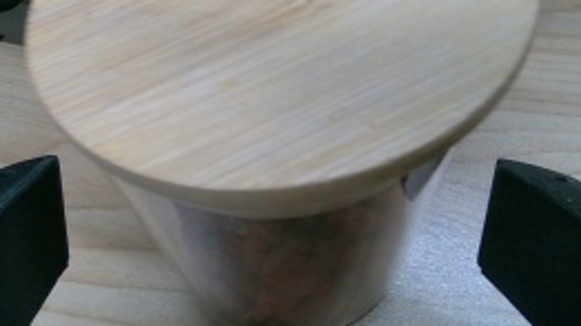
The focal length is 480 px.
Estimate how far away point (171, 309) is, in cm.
12.9
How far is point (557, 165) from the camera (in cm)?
13.4
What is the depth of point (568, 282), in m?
0.072
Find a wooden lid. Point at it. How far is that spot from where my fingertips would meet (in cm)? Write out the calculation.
Where the fingertips would meet: pixel (267, 172), depth ≈ 11.2 cm
Wooden lid: pixel (280, 21), depth ≈ 6.0 cm
Forward = object depth − fingertip depth = 6.0 − 11.2 = -5.2 cm
Right of the fingertips ≈ -0.3 cm
Down from the fingertips ≈ -2.2 cm
Total distance = √(forward² + right² + down²) = √((-5.2)² + (-0.3)² + (-2.2)²) = 5.7 cm
